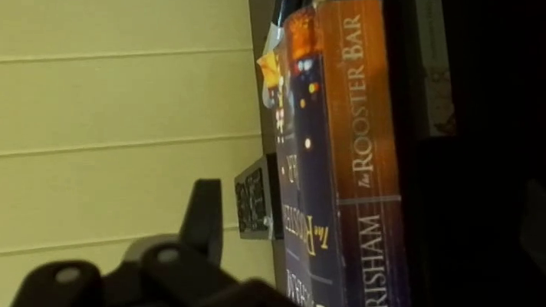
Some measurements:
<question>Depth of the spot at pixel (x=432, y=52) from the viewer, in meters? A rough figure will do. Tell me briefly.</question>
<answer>In this image, the depth of the spot at pixel (x=432, y=52) is roughly 0.39 meters.</answer>
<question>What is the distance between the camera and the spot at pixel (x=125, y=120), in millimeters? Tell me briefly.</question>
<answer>Looking through the camera, the spot at pixel (x=125, y=120) is about 498 millimeters away.</answer>
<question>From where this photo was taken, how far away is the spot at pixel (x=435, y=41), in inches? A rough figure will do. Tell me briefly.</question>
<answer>The camera is separated from the spot at pixel (x=435, y=41) by 15 inches.</answer>
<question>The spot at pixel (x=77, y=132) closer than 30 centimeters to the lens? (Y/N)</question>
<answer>N</answer>
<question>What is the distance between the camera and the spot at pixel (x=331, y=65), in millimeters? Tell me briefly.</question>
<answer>Relative to the camera, the spot at pixel (x=331, y=65) sits at a depth of 208 millimeters.</answer>
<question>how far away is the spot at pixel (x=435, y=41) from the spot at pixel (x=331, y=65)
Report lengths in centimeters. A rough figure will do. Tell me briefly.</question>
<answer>The spot at pixel (x=331, y=65) and the spot at pixel (x=435, y=41) are 21 centimeters apart.</answer>
